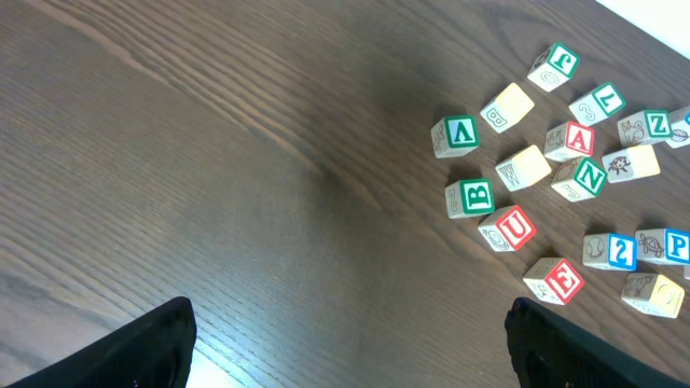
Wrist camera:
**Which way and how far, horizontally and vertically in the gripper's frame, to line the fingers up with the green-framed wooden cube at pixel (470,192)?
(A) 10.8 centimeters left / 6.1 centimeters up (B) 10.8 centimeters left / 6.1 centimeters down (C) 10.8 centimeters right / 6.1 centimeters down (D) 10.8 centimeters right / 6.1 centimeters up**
(C) 10.8 centimeters right / 6.1 centimeters down

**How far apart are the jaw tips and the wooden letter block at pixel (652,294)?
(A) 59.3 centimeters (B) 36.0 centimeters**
(B) 36.0 centimeters

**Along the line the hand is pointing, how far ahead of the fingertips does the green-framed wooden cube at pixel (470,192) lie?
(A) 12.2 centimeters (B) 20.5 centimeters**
(B) 20.5 centimeters

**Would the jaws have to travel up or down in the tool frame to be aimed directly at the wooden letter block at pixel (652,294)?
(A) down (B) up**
(A) down

